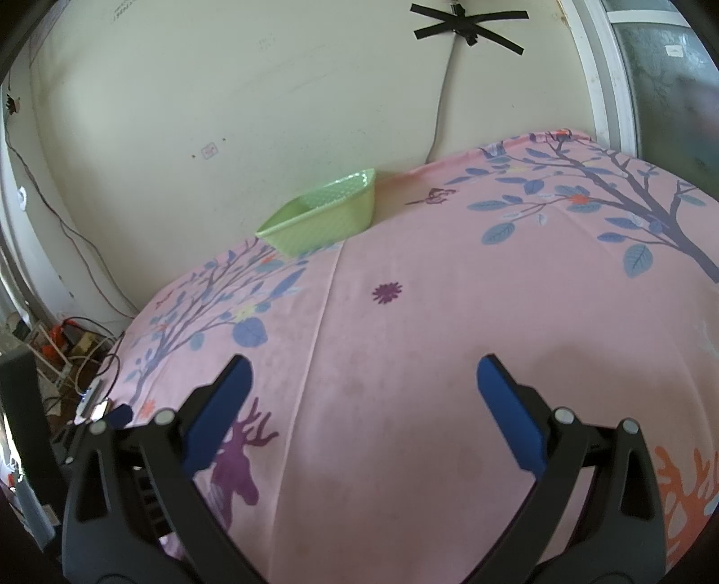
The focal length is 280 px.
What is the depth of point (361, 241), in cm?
32.9
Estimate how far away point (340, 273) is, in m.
0.286
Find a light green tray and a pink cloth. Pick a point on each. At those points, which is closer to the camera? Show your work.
Light green tray: at (326, 215), depth ≈ 33.1 cm
Pink cloth: at (365, 461), depth ≈ 12.3 cm
Depths: 12.3 < 33.1
Closer: pink cloth
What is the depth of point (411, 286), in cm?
22.3
